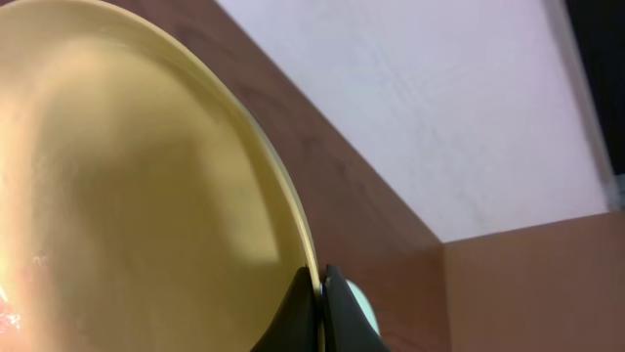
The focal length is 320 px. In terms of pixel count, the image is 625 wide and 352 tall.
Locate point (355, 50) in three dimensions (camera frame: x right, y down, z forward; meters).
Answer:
(0.071, -0.190, 0.483)

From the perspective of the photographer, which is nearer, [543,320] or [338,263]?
[338,263]

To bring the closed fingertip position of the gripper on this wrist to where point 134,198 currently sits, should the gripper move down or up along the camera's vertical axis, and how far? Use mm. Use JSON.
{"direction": "up", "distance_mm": 25}

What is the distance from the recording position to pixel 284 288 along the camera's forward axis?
0.361 feet

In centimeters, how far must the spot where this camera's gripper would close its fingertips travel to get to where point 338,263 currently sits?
42.4

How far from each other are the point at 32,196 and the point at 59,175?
0.052 feet

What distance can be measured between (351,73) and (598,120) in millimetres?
402

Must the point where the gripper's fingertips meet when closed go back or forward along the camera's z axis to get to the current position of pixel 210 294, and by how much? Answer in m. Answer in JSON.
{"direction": "forward", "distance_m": 0.025}

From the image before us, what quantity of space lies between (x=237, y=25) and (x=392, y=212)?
485 millimetres

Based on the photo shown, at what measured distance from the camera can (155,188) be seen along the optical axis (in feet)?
0.41

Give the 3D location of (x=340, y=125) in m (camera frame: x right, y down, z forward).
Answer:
(0.058, -0.093, 0.600)

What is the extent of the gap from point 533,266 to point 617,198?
7.95 inches

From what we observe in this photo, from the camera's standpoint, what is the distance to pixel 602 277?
58.4 centimetres

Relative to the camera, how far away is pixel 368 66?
0.50m

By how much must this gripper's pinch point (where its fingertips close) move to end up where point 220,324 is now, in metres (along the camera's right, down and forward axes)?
(-0.033, 0.021, 0.024)

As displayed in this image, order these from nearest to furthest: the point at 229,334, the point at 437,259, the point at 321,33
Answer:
the point at 229,334 < the point at 321,33 < the point at 437,259

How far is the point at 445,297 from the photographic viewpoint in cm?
78.4

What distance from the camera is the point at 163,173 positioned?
0.405ft

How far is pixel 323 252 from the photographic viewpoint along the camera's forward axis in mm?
484

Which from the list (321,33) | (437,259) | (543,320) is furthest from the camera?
(437,259)

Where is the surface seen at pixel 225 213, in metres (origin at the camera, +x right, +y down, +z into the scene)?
(-0.031, 0.014, 0.117)

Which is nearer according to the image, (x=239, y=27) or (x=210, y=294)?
(x=210, y=294)

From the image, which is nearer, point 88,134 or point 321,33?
point 88,134

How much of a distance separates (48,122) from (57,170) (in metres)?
0.02

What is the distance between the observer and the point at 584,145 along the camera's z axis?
540mm

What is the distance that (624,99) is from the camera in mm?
468

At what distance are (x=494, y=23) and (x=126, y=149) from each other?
0.48 meters
